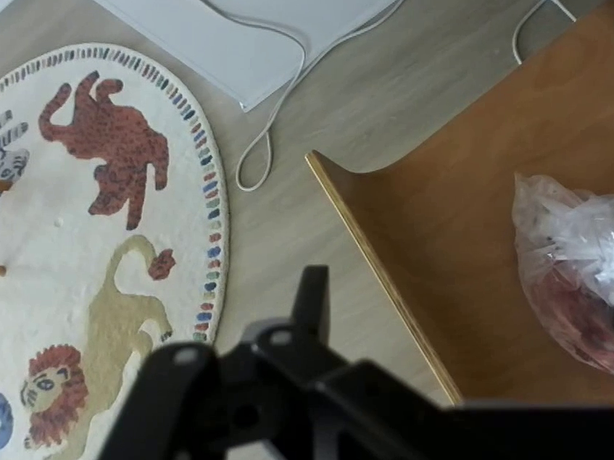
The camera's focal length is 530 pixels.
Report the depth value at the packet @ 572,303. 42 cm
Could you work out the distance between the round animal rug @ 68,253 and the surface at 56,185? 25 cm
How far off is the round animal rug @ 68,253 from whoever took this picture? 161 cm
